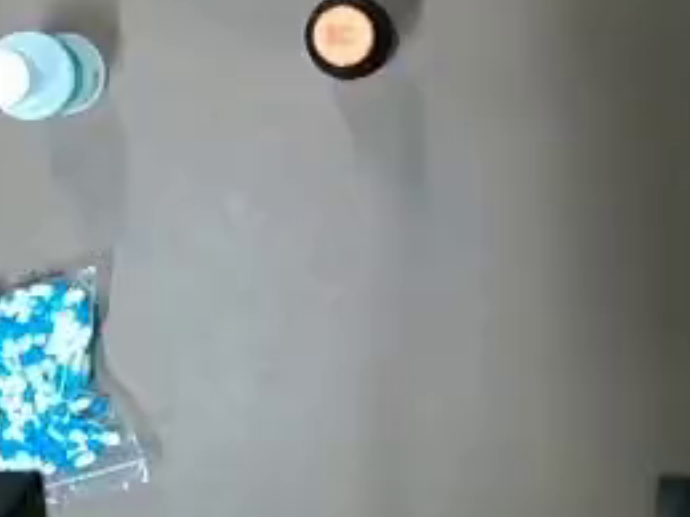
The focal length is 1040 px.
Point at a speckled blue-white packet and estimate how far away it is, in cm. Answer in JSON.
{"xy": [54, 419], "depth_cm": 61.9}
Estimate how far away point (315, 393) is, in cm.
62.0
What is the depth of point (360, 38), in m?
0.509
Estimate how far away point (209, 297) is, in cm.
61.7
